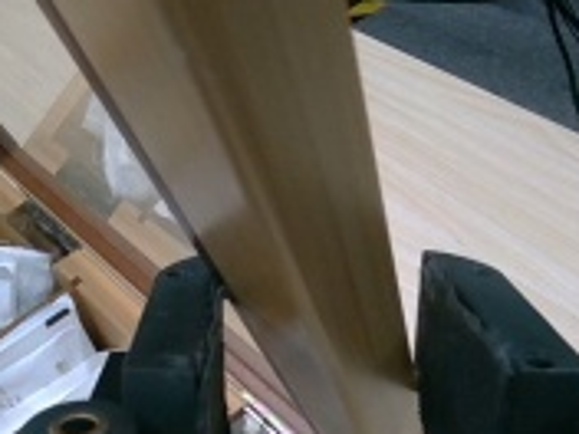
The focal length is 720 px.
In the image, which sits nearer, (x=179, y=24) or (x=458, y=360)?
(x=179, y=24)

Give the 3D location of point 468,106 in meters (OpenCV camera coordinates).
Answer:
(0.110, -0.067, 0.452)

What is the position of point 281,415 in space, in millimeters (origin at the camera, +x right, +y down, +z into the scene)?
(-3, 62, 220)

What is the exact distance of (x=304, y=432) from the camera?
0.215m

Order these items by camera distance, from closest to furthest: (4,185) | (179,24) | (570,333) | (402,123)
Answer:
(179,24), (4,185), (570,333), (402,123)

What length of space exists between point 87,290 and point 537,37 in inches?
61.48

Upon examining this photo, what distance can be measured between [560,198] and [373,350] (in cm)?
33.3

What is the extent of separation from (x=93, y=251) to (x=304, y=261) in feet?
0.701

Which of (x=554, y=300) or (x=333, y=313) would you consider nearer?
(x=333, y=313)

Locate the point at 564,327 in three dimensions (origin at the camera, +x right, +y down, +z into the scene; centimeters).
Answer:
(12.7, 5.2, 33.4)

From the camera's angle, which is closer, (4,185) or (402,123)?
(4,185)

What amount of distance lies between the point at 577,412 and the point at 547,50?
164.7 cm

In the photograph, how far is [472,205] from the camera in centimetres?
39.1

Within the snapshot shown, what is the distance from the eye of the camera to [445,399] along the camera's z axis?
0.089 m

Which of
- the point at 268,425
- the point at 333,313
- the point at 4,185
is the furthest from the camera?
the point at 4,185

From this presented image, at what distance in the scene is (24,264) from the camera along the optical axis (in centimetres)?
27.1

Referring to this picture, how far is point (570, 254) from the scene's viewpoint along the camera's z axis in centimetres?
36.5

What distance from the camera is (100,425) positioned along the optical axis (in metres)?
0.067

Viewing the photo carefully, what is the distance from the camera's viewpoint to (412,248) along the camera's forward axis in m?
0.370

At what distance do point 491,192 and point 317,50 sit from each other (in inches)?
13.97

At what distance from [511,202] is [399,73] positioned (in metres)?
0.130

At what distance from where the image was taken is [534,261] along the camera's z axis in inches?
14.30

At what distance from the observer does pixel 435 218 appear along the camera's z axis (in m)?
0.385
